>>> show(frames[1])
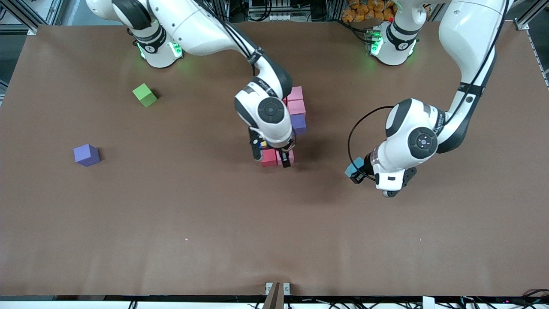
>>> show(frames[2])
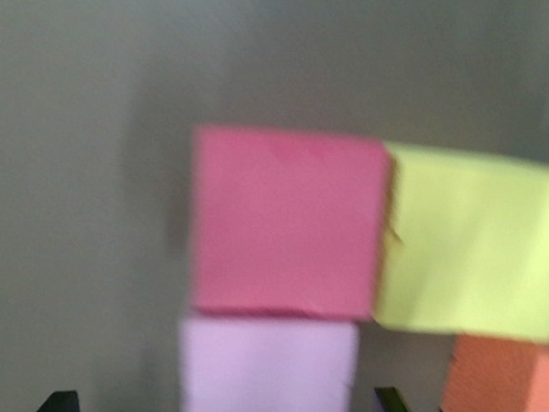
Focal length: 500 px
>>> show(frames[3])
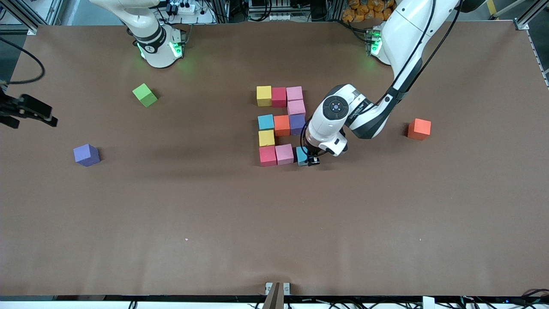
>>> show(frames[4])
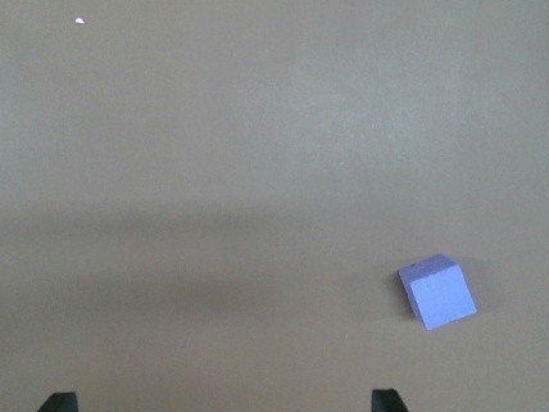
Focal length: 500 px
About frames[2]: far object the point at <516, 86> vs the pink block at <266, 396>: the point at <516, 86>
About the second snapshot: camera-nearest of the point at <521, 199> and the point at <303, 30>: the point at <521, 199>
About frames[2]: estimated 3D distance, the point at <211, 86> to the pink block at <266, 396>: 124 millimetres
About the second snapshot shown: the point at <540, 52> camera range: 212 millimetres
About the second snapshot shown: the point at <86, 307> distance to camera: 224 millimetres
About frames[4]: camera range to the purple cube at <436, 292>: 550 millimetres
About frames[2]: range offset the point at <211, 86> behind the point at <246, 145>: 55 millimetres
